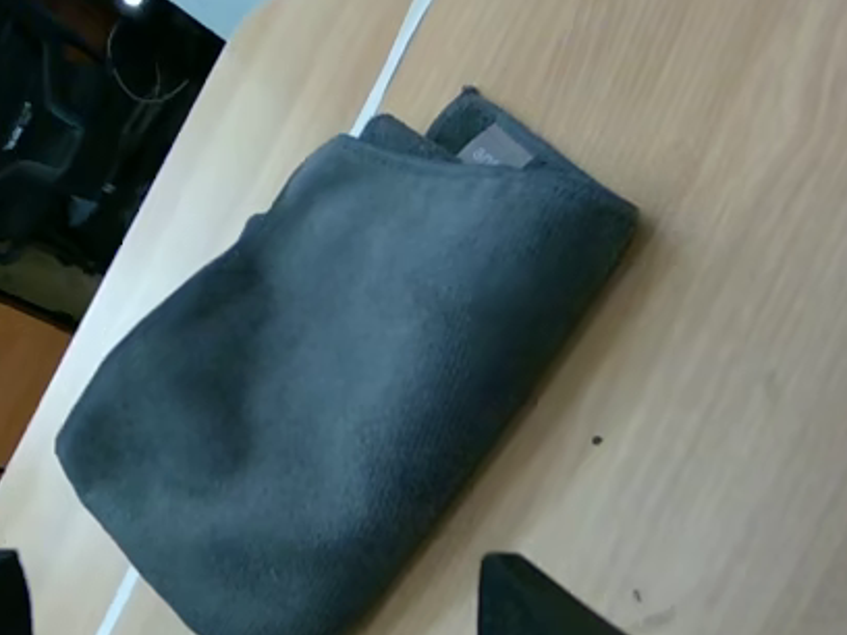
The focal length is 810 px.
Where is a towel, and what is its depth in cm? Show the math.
Position in the image: (320, 384)
Edges: (155, 587), (523, 127)
Apparent size = √((523 − 155)² + (587 − 127)²) = 589 px
Actual size ≈ 23.3 cm
Depth = focal length × actual size ÷ apparent size = 810 × 23.3 ÷ 589 = 32.0 cm
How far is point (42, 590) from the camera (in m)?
0.472
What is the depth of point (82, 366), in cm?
55.2
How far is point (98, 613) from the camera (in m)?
0.420
